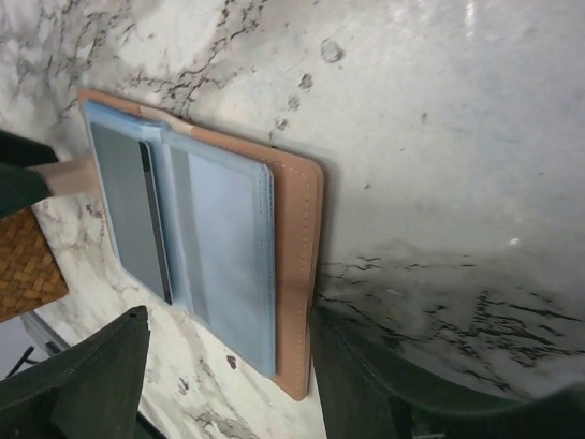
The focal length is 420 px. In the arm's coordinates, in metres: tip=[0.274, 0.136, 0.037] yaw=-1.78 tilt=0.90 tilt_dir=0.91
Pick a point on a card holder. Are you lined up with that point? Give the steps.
Card holder: at (214, 217)
Where the gripper would land if lowered vertically: (258, 299)
Offset right in the picture ≈ -0.023 m
Offset up in the picture ≈ 0.027 m
Picture right, in the arm's axes = (cos(yaw), sin(yaw)) = (cos(-1.78), sin(-1.78)) = (-0.208, -0.978)
Picture up, in the arm's axes = (-sin(yaw), cos(yaw)) = (0.978, -0.208)
Move = offset right × picture right + offset up × picture up = -0.023 × (-0.208, -0.978) + 0.027 × (0.978, -0.208) = (0.031, 0.017) m
New position = tip + move = (0.274, 0.136) + (0.031, 0.017) = (0.305, 0.153) m
Distance to move = √(0.031² + 0.017²) = 0.035 m
Lined up (within 0.02 m)? 0.035 ≥ 0.02, so no
